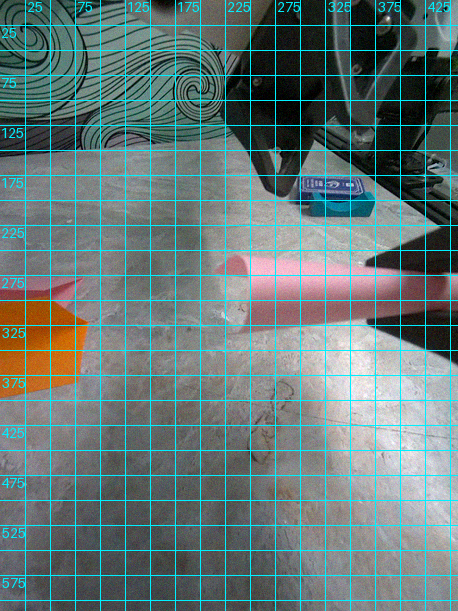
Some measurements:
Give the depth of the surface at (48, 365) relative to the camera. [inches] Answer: 8.5
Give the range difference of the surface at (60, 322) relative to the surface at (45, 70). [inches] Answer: -10.7
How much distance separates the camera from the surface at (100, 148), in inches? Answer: 24.2
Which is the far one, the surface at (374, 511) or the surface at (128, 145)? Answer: surface at (128, 145)
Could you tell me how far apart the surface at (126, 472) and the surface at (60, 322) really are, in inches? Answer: 5.3
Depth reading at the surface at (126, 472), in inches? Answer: 6.6
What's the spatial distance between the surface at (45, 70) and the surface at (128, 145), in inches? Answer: 7.2
